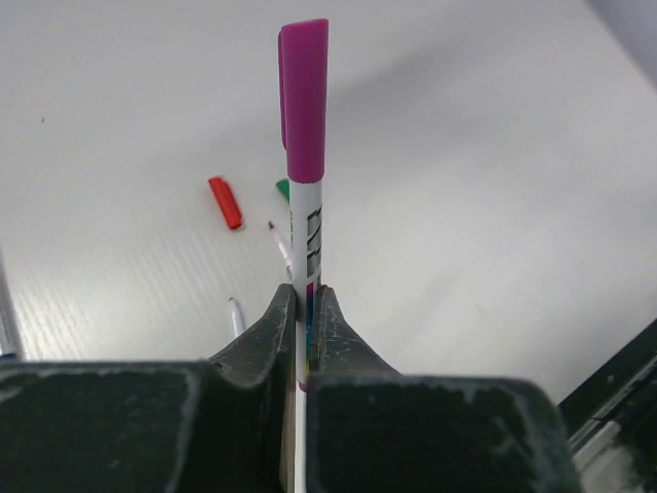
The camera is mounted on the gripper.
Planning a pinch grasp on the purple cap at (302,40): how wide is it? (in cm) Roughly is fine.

Around 1 centimetre, I'd say.

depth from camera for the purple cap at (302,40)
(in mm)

Depth: 94 millimetres.

